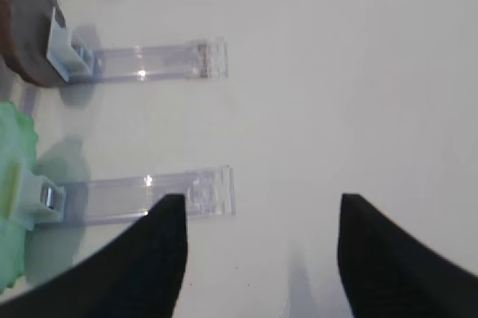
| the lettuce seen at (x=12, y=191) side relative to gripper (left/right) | Left |
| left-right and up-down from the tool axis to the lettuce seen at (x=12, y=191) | 16.5 centimetres left and 6.3 centimetres down |
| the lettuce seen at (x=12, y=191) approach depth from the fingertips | 13.2 centimetres |
